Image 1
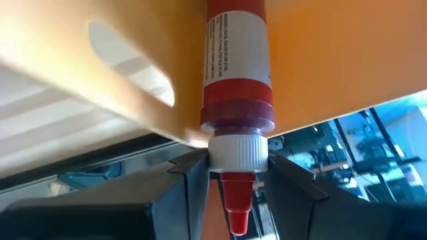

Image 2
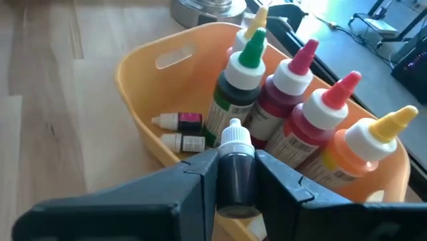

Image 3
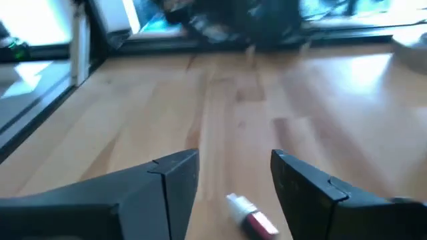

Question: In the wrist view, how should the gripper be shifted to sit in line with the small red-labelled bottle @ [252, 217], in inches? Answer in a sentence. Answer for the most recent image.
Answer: That's 0.7 in right and 3.0 in down.

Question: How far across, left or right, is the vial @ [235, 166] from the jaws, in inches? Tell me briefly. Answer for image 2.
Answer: Just about 0.1 in left.

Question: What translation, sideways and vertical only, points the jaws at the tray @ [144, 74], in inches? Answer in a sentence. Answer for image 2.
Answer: Go 2.8 in left and 1.2 in up.

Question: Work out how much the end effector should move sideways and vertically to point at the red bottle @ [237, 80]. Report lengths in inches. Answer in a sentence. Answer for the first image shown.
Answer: Move 0.1 in left and 1.5 in up.

